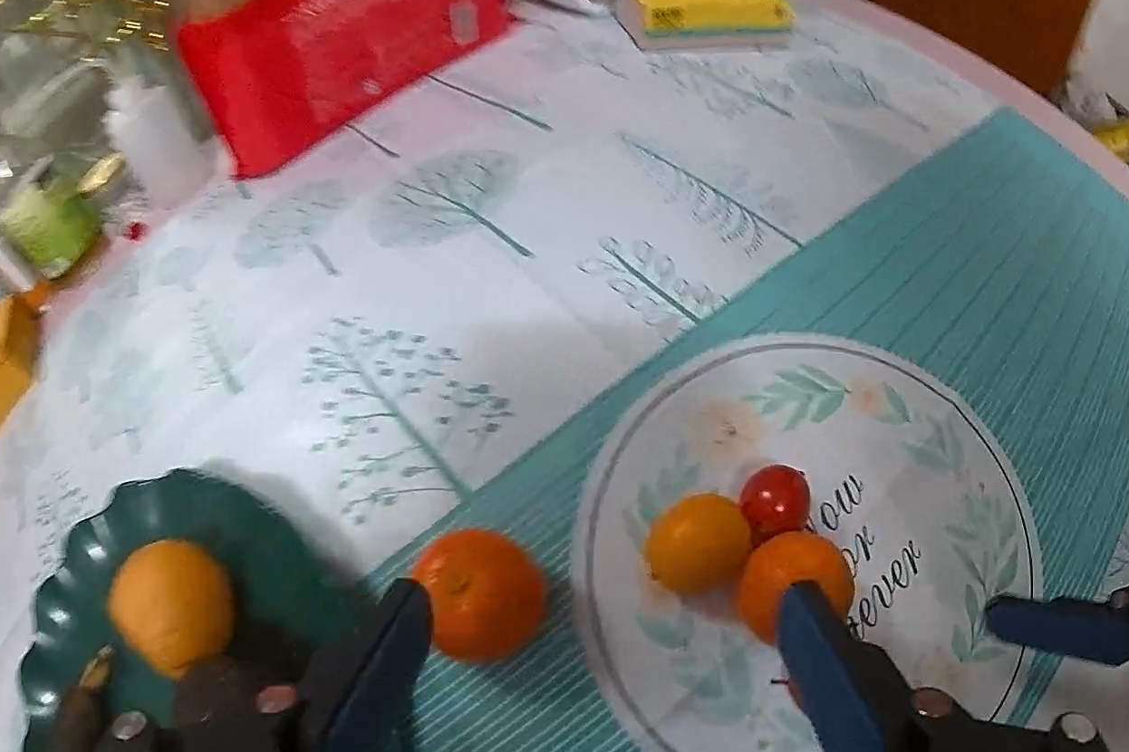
Looking at the loose orange at column 477, row 593, would the yellow tissue box at column 710, row 7 have to come closer to the camera or go farther from it to end up there?
Closer

For the yellow tissue box at column 710, row 7 to reach the red tomato at column 775, row 498, which vertical direction in the image does it need to move?
Down

What horizontal direction, left or right, takes the loose orange at column 477, row 593 to the yellow tissue box at column 710, row 7 in this picture?
Right

Quick one: in the image, is the red tomato at column 775, row 498 right of the loose orange at column 477, row 593 or left of it?
Right

In the camera view, which way is the loose orange at column 477, row 593 from the yellow fruit at column 696, row 542: left or right?
Left

depth check: moving the yellow tissue box at column 710, row 7 to the yellow fruit at column 696, row 542, does it go closer to the camera or farther from it?
Closer

With the loose orange at column 477, row 593 as the reference, is the yellow tissue box at column 710, row 7 down or up on screen?
Up

Would the gripper, opening to 2 cm, be too small for the yellow fruit at column 696, row 542? Write 1 for yes and 0 for no.
1

